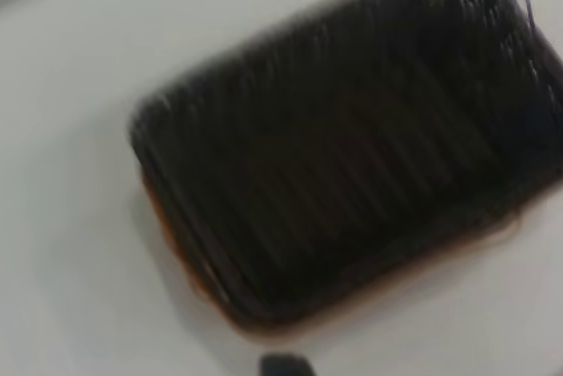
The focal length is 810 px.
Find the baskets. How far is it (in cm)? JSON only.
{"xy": [362, 146], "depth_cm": 64.1}
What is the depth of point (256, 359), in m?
0.642
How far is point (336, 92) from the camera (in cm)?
66.1
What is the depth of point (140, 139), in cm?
59.1
